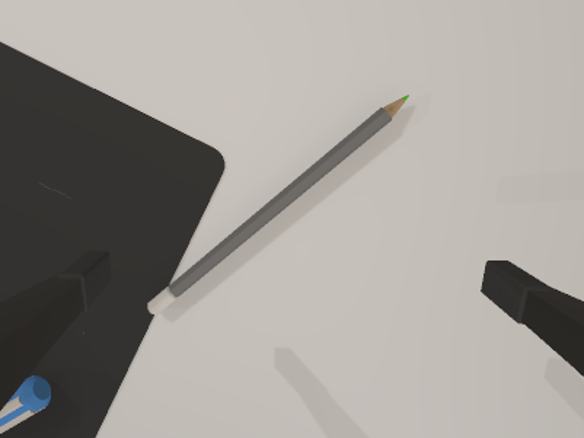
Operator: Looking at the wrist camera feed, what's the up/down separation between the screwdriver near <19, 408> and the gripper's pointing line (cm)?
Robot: 8.8 down
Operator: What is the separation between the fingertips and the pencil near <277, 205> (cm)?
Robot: 5.3
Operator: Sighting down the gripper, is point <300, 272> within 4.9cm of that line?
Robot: yes
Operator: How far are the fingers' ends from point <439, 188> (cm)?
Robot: 9.2
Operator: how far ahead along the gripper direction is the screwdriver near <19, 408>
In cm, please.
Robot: 4.0
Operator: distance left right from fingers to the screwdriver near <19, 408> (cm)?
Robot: 12.2 left
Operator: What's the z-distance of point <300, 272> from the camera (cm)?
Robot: 17.9
